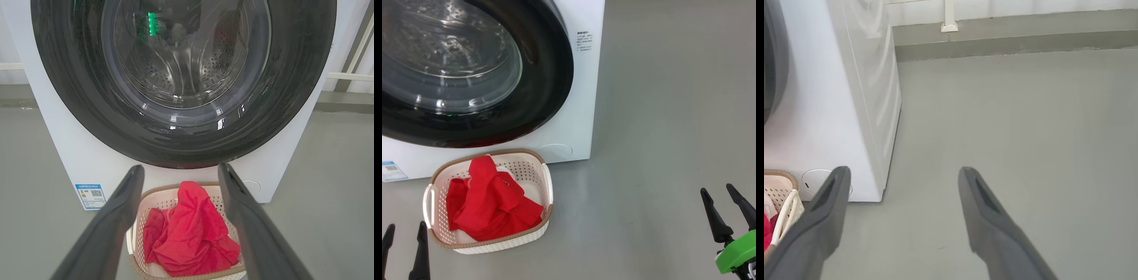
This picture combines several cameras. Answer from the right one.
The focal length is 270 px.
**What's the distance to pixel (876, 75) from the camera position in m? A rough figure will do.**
0.53

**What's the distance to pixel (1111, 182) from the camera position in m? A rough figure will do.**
0.60

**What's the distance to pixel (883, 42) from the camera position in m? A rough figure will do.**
0.59

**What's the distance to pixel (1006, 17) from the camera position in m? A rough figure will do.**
1.23

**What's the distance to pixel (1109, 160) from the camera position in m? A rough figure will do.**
0.65

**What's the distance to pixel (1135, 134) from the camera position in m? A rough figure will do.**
0.71

